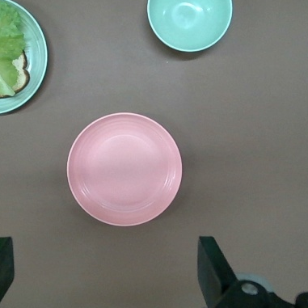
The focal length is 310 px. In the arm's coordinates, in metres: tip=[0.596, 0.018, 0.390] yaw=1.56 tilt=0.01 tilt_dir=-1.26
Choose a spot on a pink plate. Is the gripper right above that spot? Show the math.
Pink plate: at (125, 168)
Going straight down, the gripper lands at: (123, 140)
Offset right in the image: about 0.003 m
Offset up in the image: about -0.051 m
Image right, in the arm's axes = (cos(yaw), sin(yaw)) = (cos(1.56), sin(1.56)) = (0.011, 1.000)
Image up, in the arm's axes = (-sin(yaw), cos(yaw)) = (-1.000, 0.011)
Move = offset right * image right + offset up * image up = 0.003 * (0.011, 1.000) + (-0.051) * (-1.000, 0.011) = (0.051, 0.002) m
Target = tip + move = (0.596, 0.018) + (0.051, 0.002) = (0.647, 0.020) m
Distance to move = sqrt(0.051^2 + 0.002^2) = 0.051 m
Lined up (within 0.02 m)? 0.051 >= 0.02, so no
